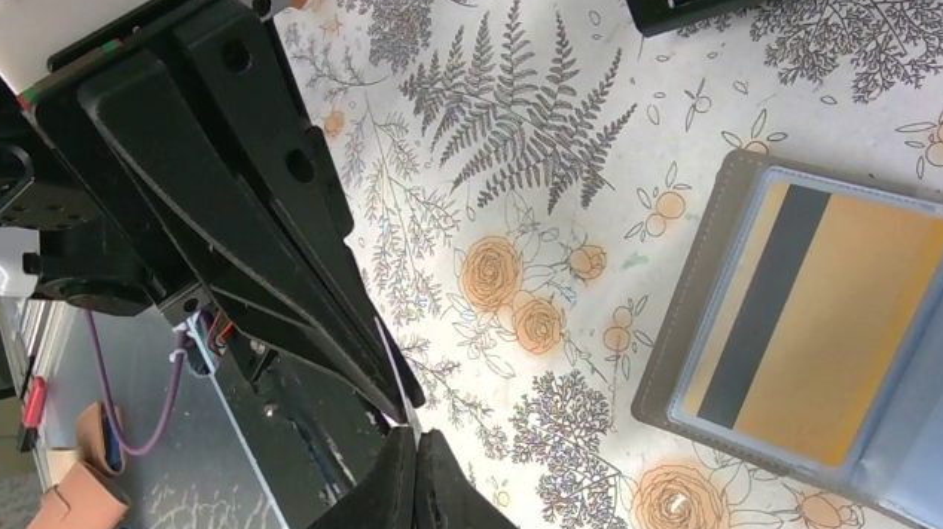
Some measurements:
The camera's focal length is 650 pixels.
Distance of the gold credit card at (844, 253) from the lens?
About 208 mm.
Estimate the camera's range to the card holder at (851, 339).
About 210 mm.
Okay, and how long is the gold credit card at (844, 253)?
About 85 mm.
